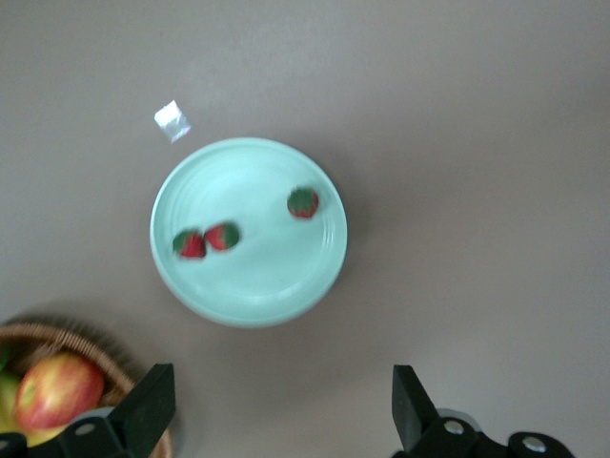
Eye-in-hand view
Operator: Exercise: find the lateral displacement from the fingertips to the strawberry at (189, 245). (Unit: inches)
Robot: 4.3 inches to the left
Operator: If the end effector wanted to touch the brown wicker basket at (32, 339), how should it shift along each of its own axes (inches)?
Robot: 11.1 inches to the left, 2.7 inches down, 8.6 inches forward
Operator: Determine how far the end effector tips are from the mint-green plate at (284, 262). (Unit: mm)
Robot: 245 millimeters
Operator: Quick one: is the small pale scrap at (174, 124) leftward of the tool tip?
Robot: yes
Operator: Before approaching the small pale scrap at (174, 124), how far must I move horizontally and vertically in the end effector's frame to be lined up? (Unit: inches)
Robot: 4.8 inches to the left, 6.0 inches up
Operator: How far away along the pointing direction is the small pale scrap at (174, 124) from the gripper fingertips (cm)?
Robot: 21.2 centimeters
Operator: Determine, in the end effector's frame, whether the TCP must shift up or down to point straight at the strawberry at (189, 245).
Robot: up
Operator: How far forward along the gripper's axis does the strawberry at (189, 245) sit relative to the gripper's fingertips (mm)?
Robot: 211 millimeters
